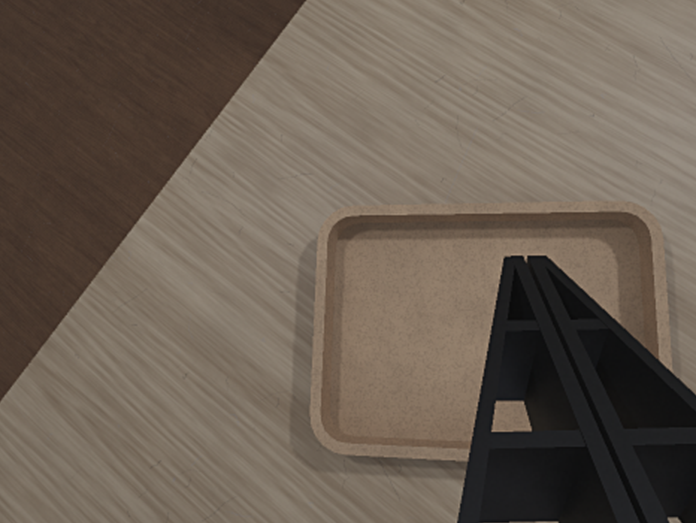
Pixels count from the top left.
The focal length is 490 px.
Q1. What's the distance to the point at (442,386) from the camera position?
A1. 35.3 centimetres.

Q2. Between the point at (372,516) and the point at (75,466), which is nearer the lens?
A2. The point at (372,516).

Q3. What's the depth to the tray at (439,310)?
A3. 36.1 centimetres.

